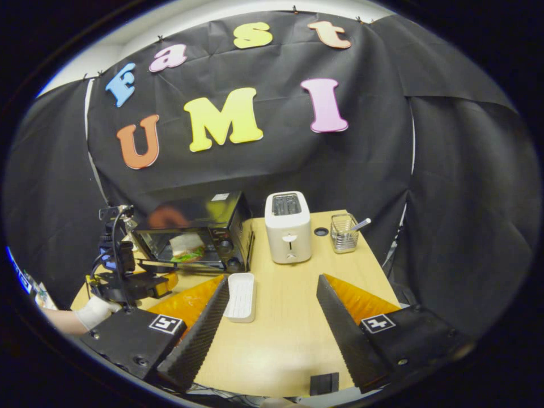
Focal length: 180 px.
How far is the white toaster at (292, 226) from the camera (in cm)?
49.0
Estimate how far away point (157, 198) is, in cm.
91.1
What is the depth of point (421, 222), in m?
0.652
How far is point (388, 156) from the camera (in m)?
0.710
